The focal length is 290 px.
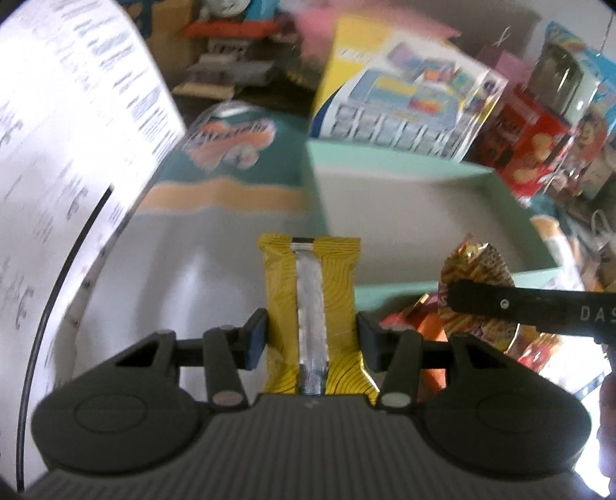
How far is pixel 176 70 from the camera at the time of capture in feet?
1.723

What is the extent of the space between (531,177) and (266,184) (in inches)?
22.43

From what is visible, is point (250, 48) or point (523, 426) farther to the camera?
point (250, 48)

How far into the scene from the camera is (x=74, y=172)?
0.764ft

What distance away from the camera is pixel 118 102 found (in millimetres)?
289

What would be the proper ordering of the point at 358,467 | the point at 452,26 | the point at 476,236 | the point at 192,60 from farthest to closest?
the point at 452,26, the point at 192,60, the point at 476,236, the point at 358,467

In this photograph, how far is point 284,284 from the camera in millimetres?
143

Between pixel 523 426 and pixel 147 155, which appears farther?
pixel 147 155

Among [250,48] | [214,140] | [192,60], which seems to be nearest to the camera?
[214,140]

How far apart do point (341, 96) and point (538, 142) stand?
430 millimetres

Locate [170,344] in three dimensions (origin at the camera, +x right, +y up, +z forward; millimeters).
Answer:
(-47, -33, 84)

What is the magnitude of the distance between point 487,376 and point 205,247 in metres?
0.297

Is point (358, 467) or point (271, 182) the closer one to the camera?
point (358, 467)

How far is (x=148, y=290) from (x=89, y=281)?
0.276ft

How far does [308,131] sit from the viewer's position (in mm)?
503

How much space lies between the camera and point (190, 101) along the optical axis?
523 millimetres

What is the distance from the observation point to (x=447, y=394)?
0.190 ft

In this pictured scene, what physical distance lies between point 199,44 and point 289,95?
0.885ft

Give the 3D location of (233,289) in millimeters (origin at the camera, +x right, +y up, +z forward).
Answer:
(-79, -43, 283)

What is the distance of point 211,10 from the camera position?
1.326 feet

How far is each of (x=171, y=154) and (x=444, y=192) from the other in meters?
0.473

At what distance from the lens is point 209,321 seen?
25.6 centimetres

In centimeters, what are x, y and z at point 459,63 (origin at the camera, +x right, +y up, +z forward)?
(24.3, 30.0, 35.1)
